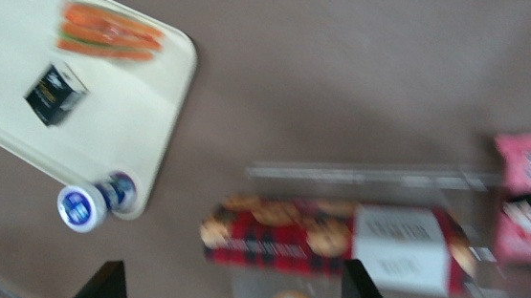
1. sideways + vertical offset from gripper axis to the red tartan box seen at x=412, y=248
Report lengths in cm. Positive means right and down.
[+13.5, +5.8]
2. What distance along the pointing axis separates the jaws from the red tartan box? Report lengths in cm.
14.4
